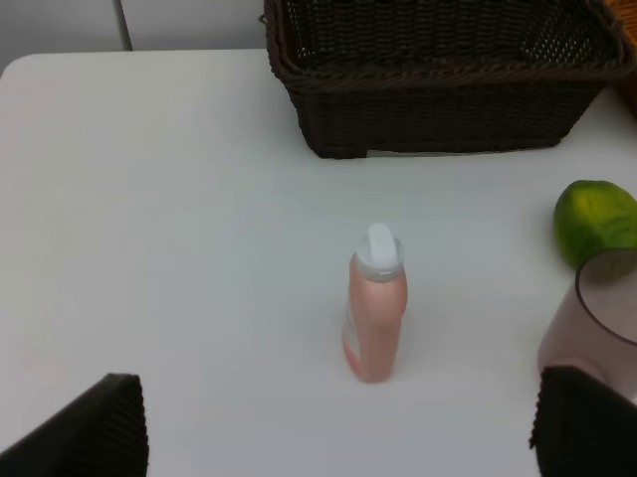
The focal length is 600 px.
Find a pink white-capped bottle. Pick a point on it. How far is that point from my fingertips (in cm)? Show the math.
Where the fingertips would meet: at (340, 389), depth ≈ 12.4 cm
Pink white-capped bottle: at (377, 318), depth ≈ 34.5 cm
Ahead = object depth - fingertip depth = 34.5 - 12.4 = 22.1 cm
Right of the fingertips ≈ 2.7 cm
Down from the fingertips ≈ 1.3 cm
Straight-line distance = sqrt(ahead^2 + right^2 + down^2) = sqrt(22.1^2 + 2.7^2 + 1.3^2) = 22.3 cm
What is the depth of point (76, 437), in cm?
9.3
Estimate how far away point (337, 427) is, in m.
0.383
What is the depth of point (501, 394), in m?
0.401
